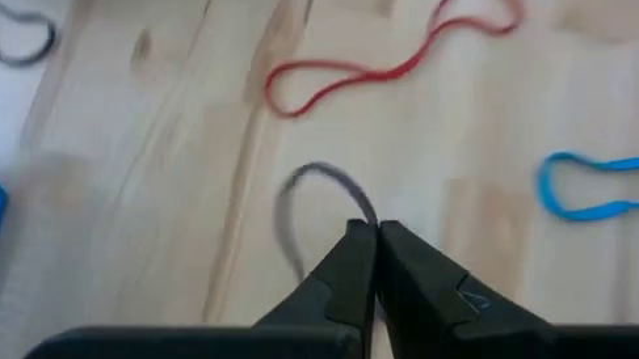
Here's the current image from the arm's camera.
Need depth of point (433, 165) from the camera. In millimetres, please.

210 mm

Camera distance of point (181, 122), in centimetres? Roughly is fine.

22 cm

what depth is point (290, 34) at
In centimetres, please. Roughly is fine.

23 cm

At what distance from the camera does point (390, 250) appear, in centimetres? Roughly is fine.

9 cm

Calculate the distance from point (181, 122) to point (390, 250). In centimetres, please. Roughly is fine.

17 cm

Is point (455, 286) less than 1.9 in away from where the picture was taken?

nope

